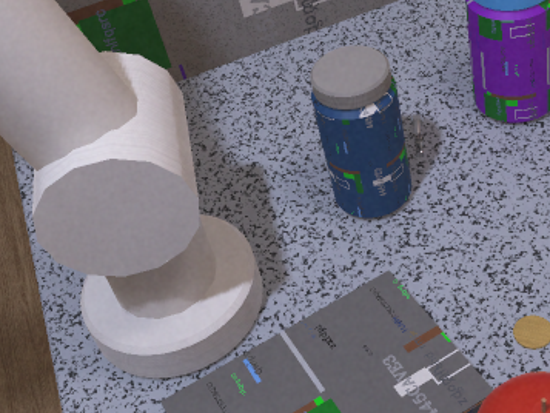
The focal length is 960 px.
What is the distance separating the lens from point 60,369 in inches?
27.19

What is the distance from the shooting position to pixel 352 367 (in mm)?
615

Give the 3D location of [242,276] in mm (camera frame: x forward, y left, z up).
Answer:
(667, 22, -48)

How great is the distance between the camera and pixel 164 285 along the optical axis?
63.5cm

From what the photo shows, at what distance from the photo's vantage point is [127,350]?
2.124 ft

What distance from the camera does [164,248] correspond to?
0.589 meters

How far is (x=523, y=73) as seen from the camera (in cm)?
71.9

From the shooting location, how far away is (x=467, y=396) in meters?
0.583

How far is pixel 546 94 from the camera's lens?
0.741 meters

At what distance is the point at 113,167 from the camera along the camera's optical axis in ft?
1.763
